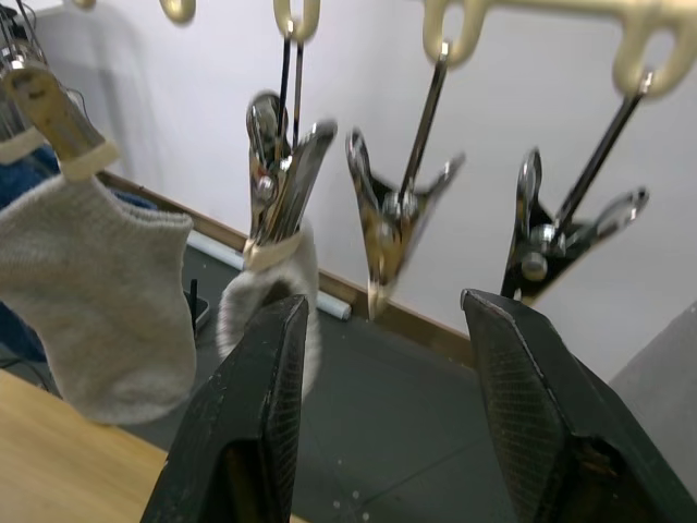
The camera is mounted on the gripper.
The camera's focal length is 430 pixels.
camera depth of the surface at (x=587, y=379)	2.6 inches.
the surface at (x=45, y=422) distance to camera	11.4 inches.
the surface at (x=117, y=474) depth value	10.8 inches.
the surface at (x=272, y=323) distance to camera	3.2 inches.
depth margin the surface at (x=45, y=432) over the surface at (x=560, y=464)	8.9 inches.
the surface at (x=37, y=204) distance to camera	6.8 inches.
